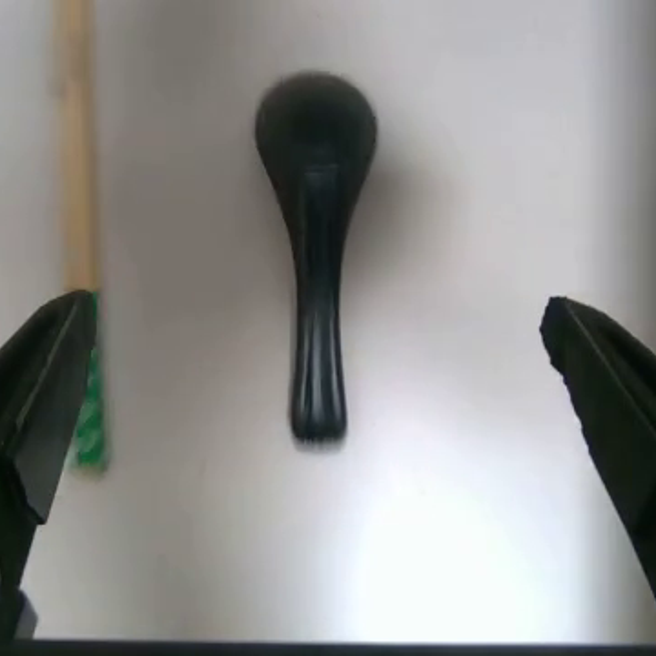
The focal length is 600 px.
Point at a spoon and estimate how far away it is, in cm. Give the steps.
Location: (317, 237)
Edges: (316, 73), (316, 443)
Apparent size = 443 − 73 = 370 px
Physical size ≈ 15.7 cm
Distance from the camera = focal length × physical size ÷ apparent size = 600 × 15.7 ÷ 370 = 25.5 cm
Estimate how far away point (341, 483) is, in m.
0.264
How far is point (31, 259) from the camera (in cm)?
26.2
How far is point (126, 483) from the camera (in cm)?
26.6
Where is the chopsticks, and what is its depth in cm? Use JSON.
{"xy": [73, 183], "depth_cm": 25.7}
